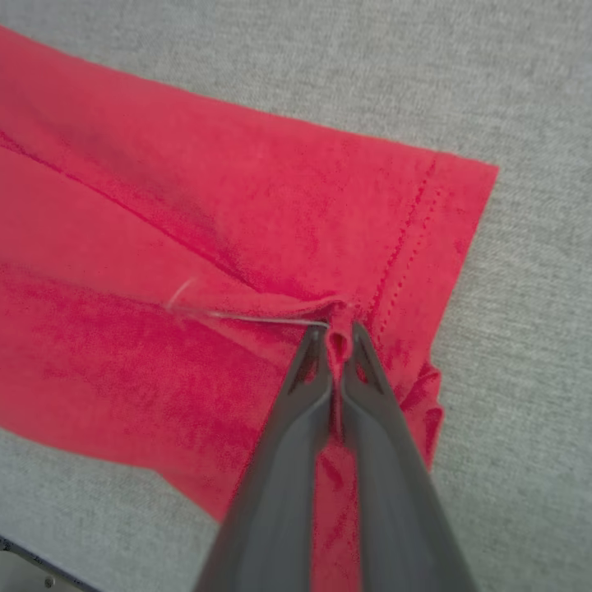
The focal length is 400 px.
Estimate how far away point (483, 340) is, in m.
0.114
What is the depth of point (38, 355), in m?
0.138
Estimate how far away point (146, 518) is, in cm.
13.3
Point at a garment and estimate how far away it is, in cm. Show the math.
Pixel: (52, 204)
Endpoints: (50, 444), (156, 83)
Span in the image = √((156 - 50)² + (444 - 83)²) = 376 px
True span ≈ 12.7 cm
Depth = focal length × true span / span in the image = 400 × 12.7 / 376 = 13.5 cm
